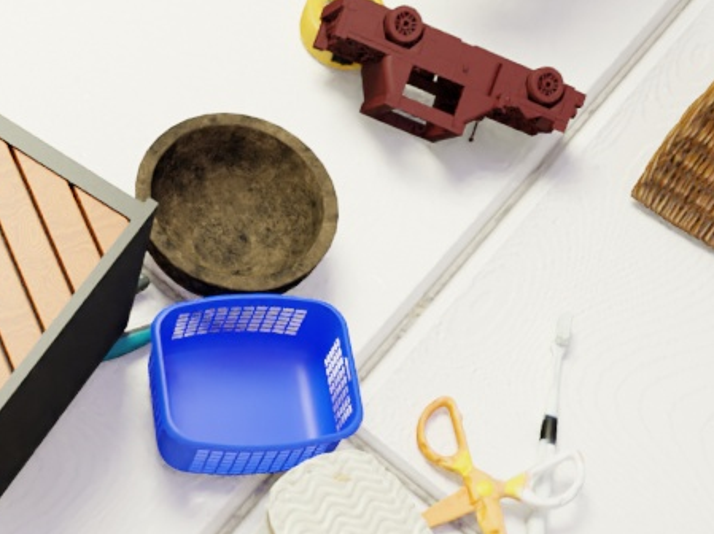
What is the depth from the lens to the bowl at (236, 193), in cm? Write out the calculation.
Edge pixels: (137, 196), (337, 196)
Real size across the view ≈ 12.0 cm
Apparent size = 337 - 137 = 200 px
Focal length ≈ 1460 px
Depth = focal length × real size / apparent size = 1460 × 12.0 / 200 = 87.6 cm
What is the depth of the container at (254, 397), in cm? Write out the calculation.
Edge pixels: (148, 384), (359, 384)
Real size across the view ≈ 12.0 cm
Apparent size = 359 - 148 = 211 px
Depth = focal length × real size / apparent size = 1460 × 12.0 / 211 = 83.0 cm
